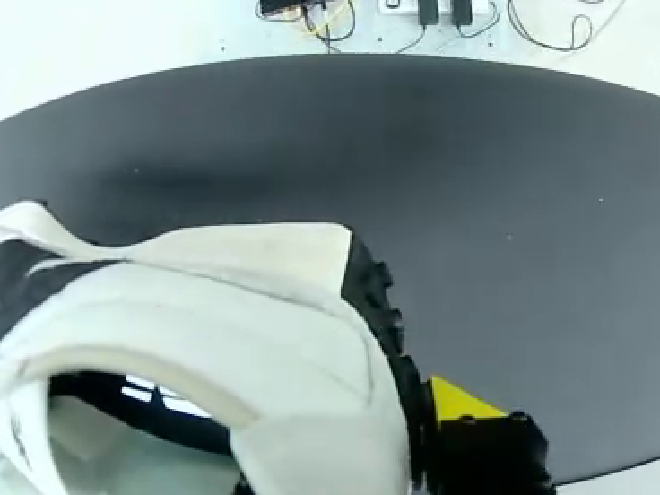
Say how much deeper the surface at column 406, row 51 sits than the surface at column 470, row 90. Measure in m. No need to be exact. Answer: Approx. 0.58 m
Please tell me the depth of the surface at column 244, row 121 as seen from the camera. Measure in m. No need to be exact. Answer: Approx. 0.27 m
is the surface at column 257, row 174 closer than 0.1 m to the camera
Reply YES or NO. Answer: NO
